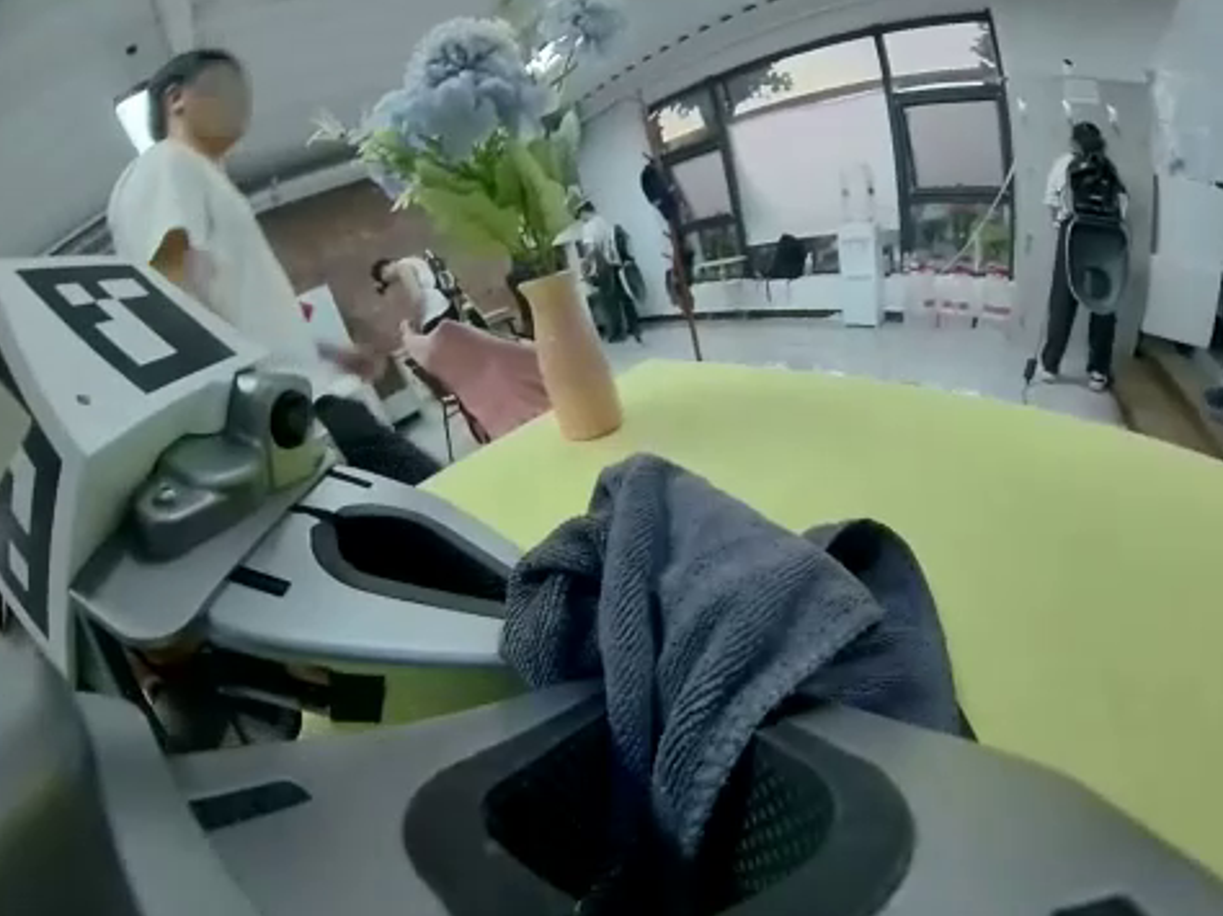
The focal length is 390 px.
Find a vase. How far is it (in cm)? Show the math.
Position in the image: (574, 365)
Endpoints: (541, 366), (599, 346)
Size in the image = sqrt((599 - 541)^2 + (366 - 346)^2) = 61 px
Actual size: about 4.6 cm
Distance from the camera = focal length * actual size / size in the image = 390 * 4.6 / 61 = 29.4 cm
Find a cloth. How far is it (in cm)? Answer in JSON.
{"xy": [705, 617], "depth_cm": 7.9}
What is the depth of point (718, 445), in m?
0.262
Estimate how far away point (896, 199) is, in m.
2.632
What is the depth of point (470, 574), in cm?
11.7
